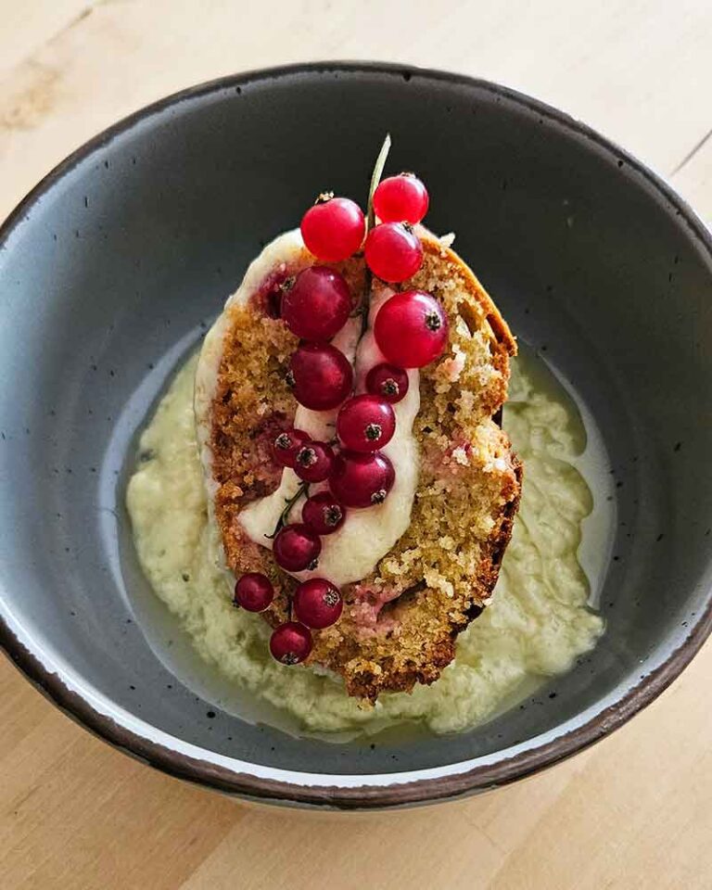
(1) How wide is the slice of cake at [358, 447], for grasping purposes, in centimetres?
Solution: Approximately 5.5 centimetres.
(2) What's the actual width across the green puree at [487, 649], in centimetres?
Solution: Approximately 8.6 centimetres.
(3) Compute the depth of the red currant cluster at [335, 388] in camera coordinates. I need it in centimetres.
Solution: Approximately 25.9 centimetres.
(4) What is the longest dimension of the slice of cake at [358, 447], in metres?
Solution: Approximately 0.089 metres.
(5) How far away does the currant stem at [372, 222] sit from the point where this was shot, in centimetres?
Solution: Approximately 26.2 centimetres.
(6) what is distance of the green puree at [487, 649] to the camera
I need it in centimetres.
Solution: Approximately 28.8 centimetres.
